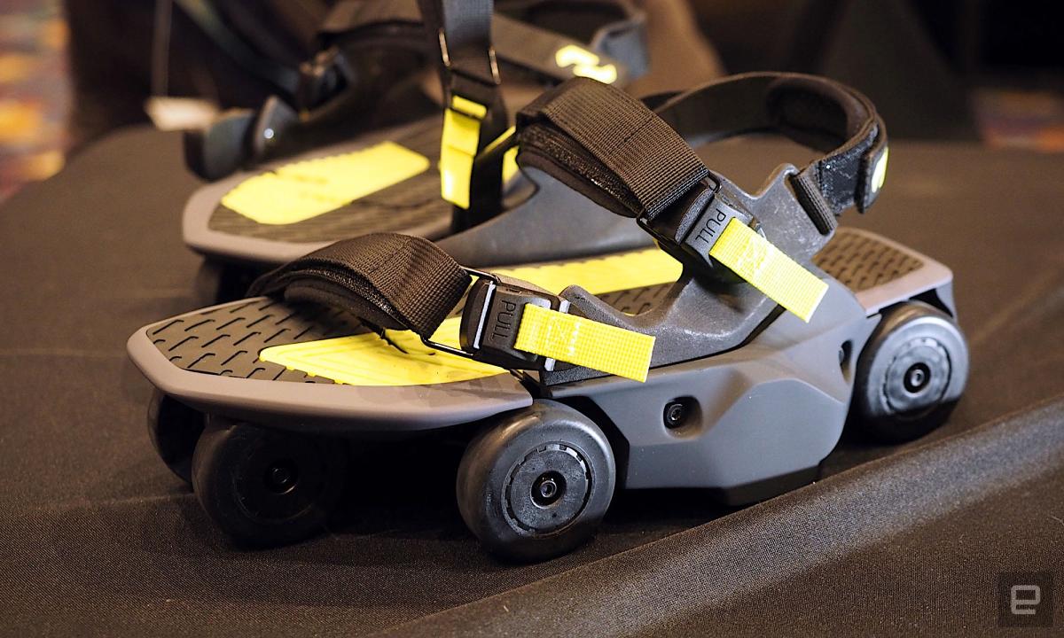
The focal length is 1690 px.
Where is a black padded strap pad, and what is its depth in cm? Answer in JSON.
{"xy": [794, 120], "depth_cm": 68.8}
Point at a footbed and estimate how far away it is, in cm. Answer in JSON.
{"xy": [413, 361], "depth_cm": 59.3}
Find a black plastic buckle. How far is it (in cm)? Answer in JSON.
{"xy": [498, 323], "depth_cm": 56.6}
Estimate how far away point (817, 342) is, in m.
0.625
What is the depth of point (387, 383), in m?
0.578
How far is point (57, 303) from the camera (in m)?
0.806
